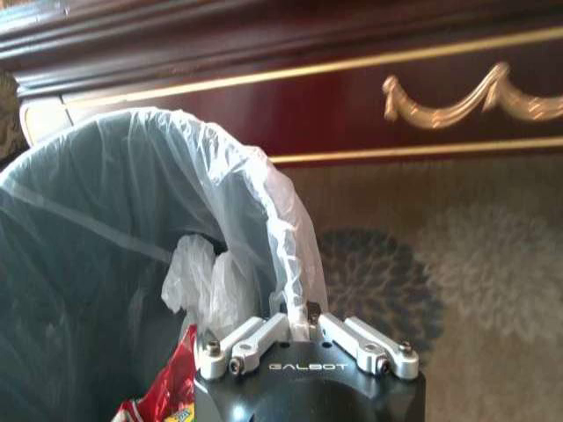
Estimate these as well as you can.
> Would you say the translucent liner @ [132, 192] lies more than 100 mm from where the camera is? (Y/N)
Y
> What is the distance between the camera and the white wad @ [198, 277]? (in mm)
271 mm
> Need the closer of the surface at [230, 291] and the surface at [512, 259] to the camera.
The surface at [230, 291]
> Guess how far the surface at [162, 200] is from the lens. (in mm)
258 mm
> Depth estimate for the surface at [54, 218], please. (in mm)
228 mm
> From the camera's point of view, which is nearer: the surface at [470, 61] or the surface at [124, 91]?
The surface at [470, 61]
